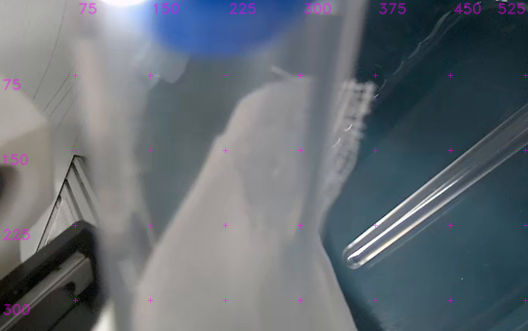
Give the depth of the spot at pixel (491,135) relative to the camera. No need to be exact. ~27 cm
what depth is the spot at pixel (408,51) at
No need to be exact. ~30 cm
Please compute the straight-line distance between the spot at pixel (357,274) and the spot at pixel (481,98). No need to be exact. ~13 cm
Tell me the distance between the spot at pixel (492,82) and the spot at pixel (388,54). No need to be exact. ~6 cm
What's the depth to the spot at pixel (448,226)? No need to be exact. ~27 cm
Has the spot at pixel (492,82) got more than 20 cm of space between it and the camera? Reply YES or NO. YES
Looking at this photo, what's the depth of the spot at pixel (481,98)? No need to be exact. ~27 cm
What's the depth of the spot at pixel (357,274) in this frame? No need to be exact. ~31 cm
